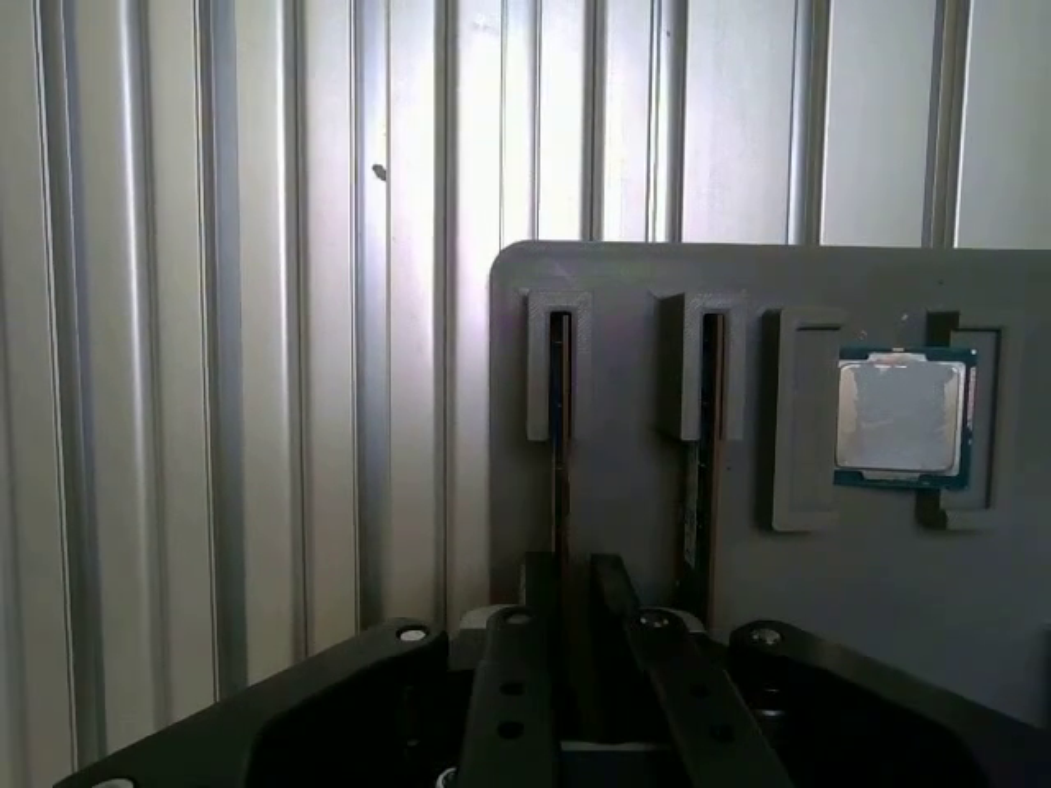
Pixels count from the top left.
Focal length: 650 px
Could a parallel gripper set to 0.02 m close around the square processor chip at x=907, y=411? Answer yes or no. no
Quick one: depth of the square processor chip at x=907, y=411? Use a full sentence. From where the picture was taken, the square processor chip at x=907, y=411 is about 168 mm away.
